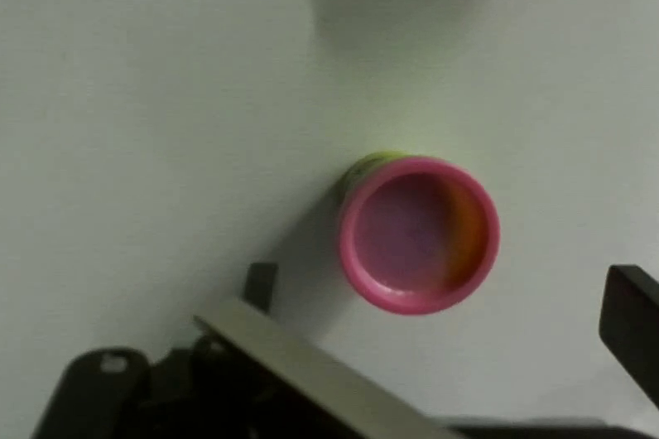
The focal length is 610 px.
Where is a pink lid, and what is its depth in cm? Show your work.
Location: (419, 218)
Endpoints: (360, 293), (474, 179)
Size in the image = √((474 − 360)² + (293 − 179)²) = 161 px
Physical size ≈ 4.8 cm
Distance = focal length × physical size / size in the image = 610 × 4.8 / 161 = 18.2 cm
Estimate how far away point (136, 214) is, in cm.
22.6
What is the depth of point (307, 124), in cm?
22.3
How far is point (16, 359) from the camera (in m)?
0.236
